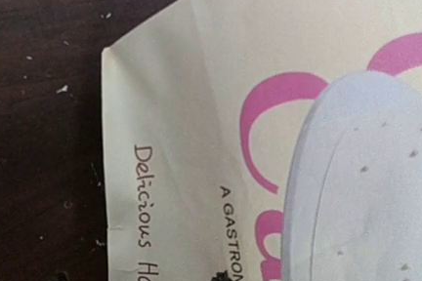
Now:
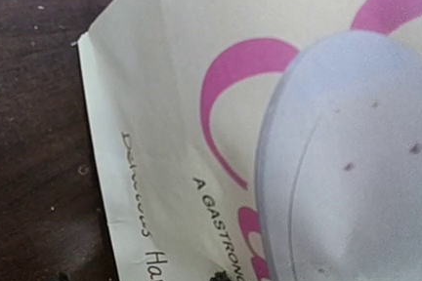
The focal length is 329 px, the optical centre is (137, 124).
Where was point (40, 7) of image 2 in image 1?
[29, 57]
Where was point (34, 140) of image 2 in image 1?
[25, 178]
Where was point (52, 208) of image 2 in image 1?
[41, 237]
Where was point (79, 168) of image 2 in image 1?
[65, 202]
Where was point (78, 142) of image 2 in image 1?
[64, 180]
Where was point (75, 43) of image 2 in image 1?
[61, 90]
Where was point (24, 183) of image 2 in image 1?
[17, 216]
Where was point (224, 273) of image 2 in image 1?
on the gripper
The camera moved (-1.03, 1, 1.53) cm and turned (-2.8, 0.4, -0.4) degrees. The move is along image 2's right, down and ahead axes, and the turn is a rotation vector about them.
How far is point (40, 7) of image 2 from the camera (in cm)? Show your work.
Match in image 1: (29, 57)
Lens distortion: too large to triangulate
Depth ≈ 12.3 cm
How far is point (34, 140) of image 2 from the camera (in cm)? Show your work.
Match in image 1: (25, 178)
Lens distortion: too large to triangulate
Depth ≈ 11.4 cm
